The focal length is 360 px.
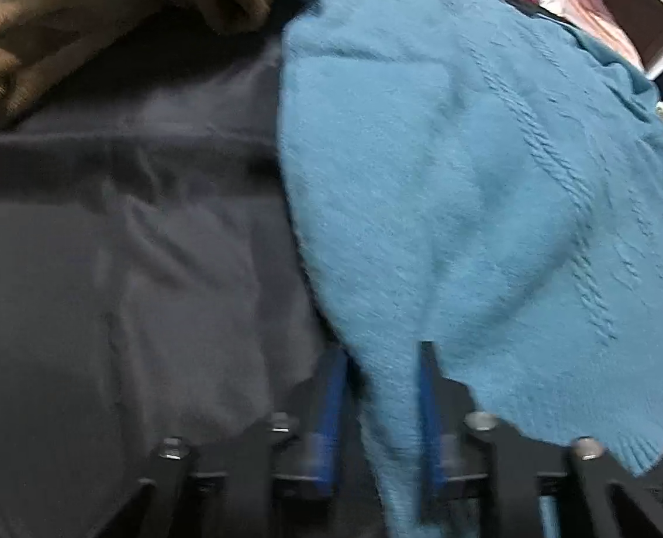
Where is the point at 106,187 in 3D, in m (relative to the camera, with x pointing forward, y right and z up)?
(0.128, -0.096, 0.033)

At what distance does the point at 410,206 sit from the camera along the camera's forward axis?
0.474 ft

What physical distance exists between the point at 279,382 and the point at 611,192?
0.27 meters

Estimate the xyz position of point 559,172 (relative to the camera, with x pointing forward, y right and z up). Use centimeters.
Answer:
(18.4, 14.0, 6.1)

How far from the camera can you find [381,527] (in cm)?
9.9

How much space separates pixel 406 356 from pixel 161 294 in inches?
3.46

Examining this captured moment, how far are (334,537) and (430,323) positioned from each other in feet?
0.28

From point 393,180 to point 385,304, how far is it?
56 millimetres

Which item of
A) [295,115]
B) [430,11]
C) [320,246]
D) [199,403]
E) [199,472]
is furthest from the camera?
[430,11]

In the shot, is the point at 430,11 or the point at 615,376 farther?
the point at 430,11

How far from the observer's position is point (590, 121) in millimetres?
243

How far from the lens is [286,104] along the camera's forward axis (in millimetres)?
158

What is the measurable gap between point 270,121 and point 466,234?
0.349 ft

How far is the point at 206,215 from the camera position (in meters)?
0.13

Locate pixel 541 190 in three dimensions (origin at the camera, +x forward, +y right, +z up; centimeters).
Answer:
(17.4, 11.8, 4.5)

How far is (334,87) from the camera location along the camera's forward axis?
17.1cm

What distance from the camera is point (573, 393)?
132mm

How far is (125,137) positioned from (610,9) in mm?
1844

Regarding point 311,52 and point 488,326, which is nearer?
point 488,326

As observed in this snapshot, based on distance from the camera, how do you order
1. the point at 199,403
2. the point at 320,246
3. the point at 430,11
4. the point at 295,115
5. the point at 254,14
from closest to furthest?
the point at 199,403 → the point at 320,246 → the point at 295,115 → the point at 254,14 → the point at 430,11

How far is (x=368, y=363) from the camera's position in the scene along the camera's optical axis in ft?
0.38

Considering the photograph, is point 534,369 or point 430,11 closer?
point 534,369

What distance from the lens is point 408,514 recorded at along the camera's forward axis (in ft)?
0.32
